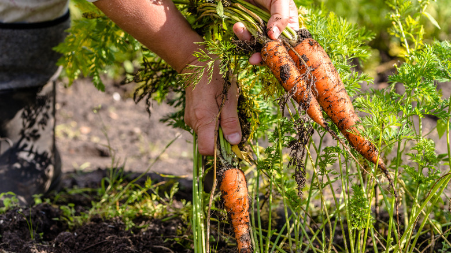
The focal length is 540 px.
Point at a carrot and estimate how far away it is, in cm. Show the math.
Pixel: (335, 98)
Endpoints: (300, 43), (395, 194)
Size in pixels = sqrt((395 - 300)**2 + (194 - 43)**2) = 178 px
Actual size ~ 19.5 cm
Distance = focal length * actual size / size in pixels = 540 * 19.5 / 178 = 59.2 cm
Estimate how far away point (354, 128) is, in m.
0.59
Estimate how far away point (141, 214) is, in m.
0.75
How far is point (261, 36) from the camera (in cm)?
57.1
